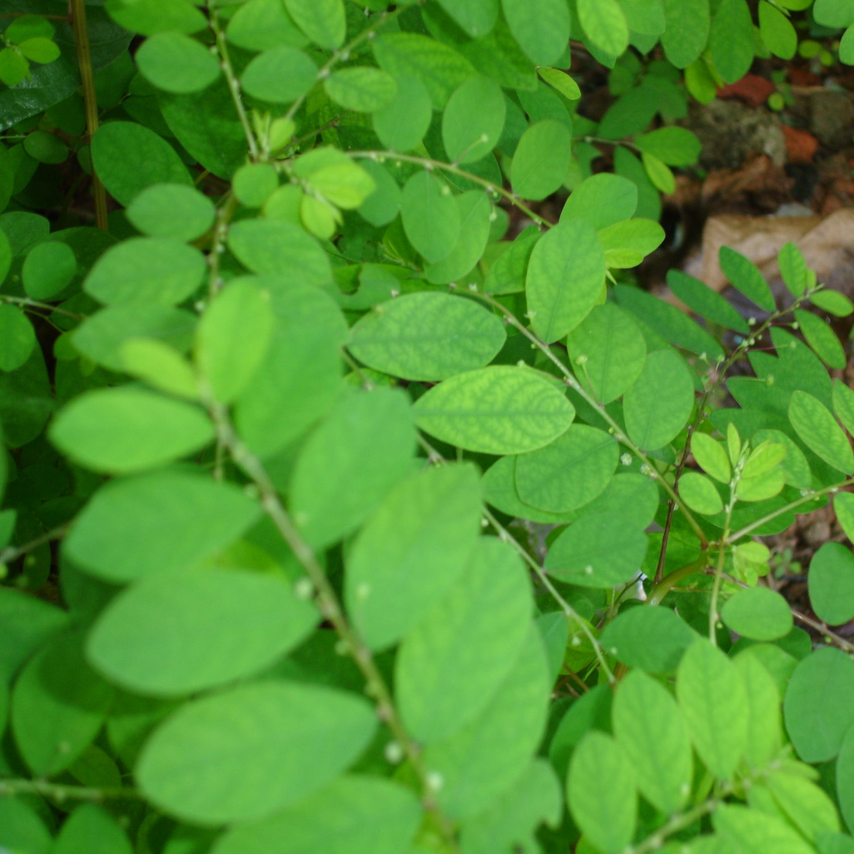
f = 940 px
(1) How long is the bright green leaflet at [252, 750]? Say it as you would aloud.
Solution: one inch
